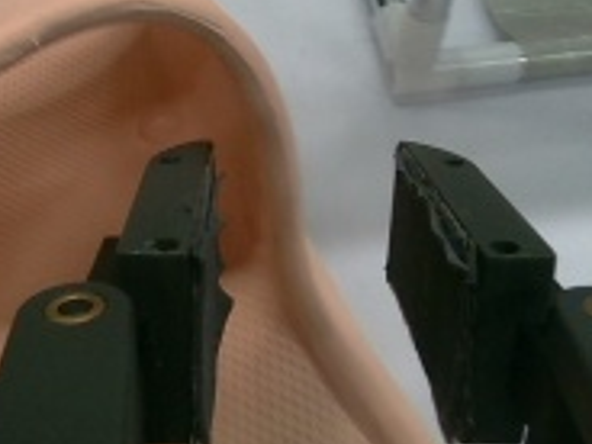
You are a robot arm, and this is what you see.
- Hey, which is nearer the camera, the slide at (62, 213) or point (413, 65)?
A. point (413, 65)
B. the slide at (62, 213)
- B
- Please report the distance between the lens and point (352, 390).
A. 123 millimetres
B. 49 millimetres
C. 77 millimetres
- A
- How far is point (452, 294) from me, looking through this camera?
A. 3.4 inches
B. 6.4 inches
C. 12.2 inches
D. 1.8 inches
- A
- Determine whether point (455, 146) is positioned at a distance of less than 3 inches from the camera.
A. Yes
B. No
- B
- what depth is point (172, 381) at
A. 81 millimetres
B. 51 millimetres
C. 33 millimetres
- A
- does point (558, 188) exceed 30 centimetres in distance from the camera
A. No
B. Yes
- A
